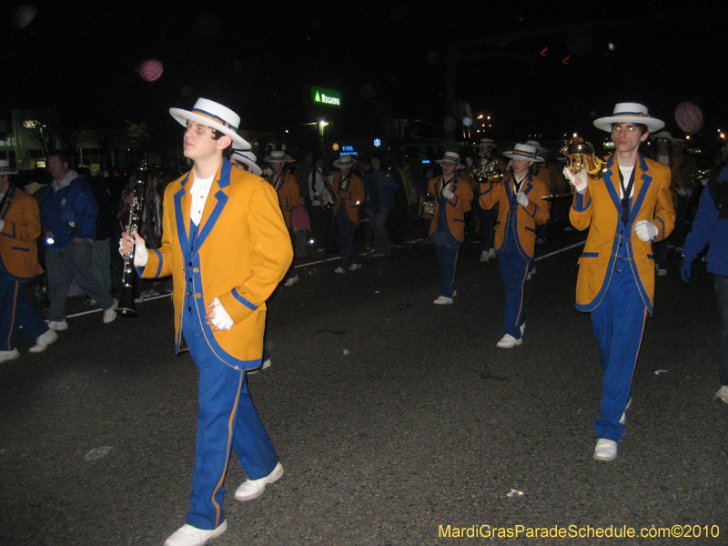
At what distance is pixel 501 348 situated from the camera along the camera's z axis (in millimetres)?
6164

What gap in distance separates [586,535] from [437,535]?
0.78m

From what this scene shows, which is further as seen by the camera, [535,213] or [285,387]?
[535,213]

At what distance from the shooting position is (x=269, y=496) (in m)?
3.45

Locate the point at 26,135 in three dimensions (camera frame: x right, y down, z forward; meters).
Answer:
(-33.58, -13.73, 58.12)

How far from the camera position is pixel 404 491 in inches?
137

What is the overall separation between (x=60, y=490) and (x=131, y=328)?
11.9 feet

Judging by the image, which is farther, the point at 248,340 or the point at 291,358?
the point at 291,358

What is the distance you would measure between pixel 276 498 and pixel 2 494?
1673 millimetres

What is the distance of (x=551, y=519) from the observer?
318 cm

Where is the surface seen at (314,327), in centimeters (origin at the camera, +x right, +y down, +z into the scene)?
(-60, 66, 707)

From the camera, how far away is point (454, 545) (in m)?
2.99

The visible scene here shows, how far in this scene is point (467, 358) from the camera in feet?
19.3

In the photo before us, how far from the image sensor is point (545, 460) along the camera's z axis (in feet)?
12.6

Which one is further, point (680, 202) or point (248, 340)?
point (680, 202)

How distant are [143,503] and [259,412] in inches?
52.9

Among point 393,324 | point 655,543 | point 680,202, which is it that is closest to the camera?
point 655,543

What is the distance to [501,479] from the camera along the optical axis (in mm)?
3590

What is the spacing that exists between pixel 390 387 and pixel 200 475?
8.07 feet

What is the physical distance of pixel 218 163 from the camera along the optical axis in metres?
3.04

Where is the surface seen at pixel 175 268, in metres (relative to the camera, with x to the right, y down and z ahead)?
(-1.01, -0.02, 3.12)

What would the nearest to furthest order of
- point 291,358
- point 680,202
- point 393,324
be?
point 291,358 < point 393,324 < point 680,202

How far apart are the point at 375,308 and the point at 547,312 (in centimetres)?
227
